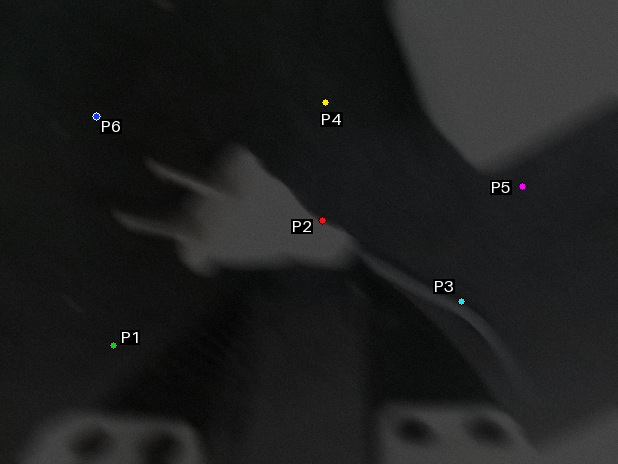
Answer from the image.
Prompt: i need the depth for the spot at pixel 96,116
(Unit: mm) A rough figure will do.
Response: about 71 millimeters

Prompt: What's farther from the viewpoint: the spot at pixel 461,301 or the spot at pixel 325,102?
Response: the spot at pixel 461,301

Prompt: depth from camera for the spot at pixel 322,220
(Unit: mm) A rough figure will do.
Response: about 108 millimeters

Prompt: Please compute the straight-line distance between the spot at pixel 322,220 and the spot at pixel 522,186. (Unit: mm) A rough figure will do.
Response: about 61 millimeters

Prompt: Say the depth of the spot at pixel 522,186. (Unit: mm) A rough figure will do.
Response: about 125 millimeters

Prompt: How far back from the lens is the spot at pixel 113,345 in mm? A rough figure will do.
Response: about 121 millimeters

